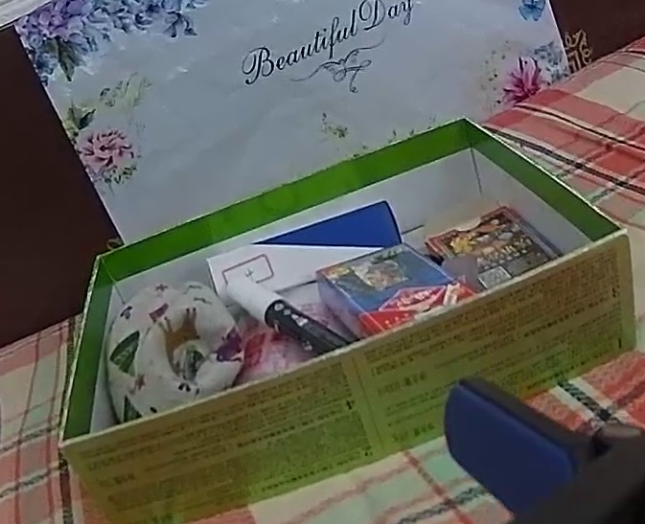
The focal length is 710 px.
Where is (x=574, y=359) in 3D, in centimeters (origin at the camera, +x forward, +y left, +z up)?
(32.2, -12.0, -4.7)

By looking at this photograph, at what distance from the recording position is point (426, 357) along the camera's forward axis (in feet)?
0.998

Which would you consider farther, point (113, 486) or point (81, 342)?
point (81, 342)

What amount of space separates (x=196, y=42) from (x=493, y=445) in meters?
0.502

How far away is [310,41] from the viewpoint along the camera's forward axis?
0.588 meters

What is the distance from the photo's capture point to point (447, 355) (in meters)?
0.305

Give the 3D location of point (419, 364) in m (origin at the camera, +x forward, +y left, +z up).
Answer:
(0.305, -0.042, -0.044)

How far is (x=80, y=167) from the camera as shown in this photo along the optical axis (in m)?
0.556

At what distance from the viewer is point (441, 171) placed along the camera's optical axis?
0.498 m

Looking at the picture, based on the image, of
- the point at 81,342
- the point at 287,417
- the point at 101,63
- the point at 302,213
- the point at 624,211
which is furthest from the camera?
the point at 101,63

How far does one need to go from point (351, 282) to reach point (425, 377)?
89 mm

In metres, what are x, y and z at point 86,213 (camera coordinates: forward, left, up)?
(0.569, 0.195, 0.040)

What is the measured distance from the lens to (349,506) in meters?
0.304

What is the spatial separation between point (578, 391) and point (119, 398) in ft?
0.752

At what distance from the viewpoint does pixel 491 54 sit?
65.0 centimetres

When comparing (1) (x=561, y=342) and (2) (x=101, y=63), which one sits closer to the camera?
(1) (x=561, y=342)

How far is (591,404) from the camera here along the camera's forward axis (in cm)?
30.7

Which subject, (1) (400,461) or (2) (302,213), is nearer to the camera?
(1) (400,461)

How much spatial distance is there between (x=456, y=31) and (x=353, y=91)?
0.119 m

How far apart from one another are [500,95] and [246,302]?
1.293 feet

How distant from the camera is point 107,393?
1.249ft

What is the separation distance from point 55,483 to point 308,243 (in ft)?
0.669

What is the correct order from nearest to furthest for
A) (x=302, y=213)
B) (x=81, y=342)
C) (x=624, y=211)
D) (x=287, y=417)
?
(x=287, y=417)
(x=81, y=342)
(x=624, y=211)
(x=302, y=213)
